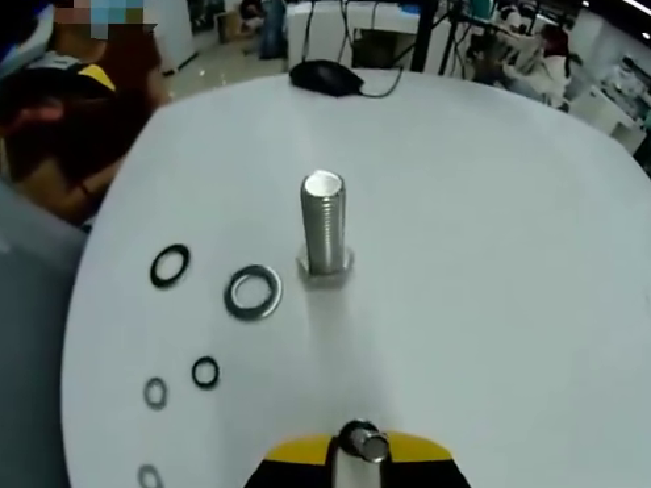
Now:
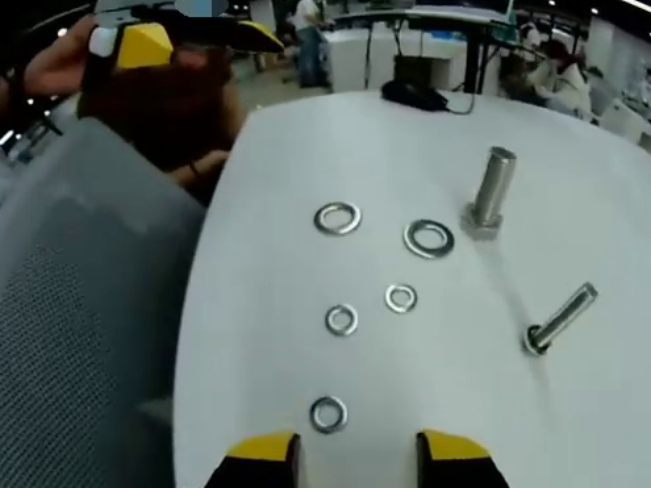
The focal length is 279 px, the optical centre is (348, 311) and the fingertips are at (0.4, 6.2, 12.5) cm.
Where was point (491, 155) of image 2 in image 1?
[303, 199]
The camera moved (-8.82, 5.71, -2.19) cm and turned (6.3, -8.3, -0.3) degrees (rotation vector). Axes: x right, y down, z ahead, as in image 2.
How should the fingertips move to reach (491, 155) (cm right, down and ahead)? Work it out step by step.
Match in image 1: (303, 199)
Lens distortion: too large to triangulate
Depth by eye ≈ 13.6 cm
Right of the camera ≈ 8.8 cm
Down from the camera ≈ -9.6 cm
Offset = (right, down, depth) - fingertips = (8.8, -9.6, 13.6) - (0.4, 6.2, 12.5) = (8.4, -15.8, 1.1) cm
If I closed now, would that point be between the fingertips? no
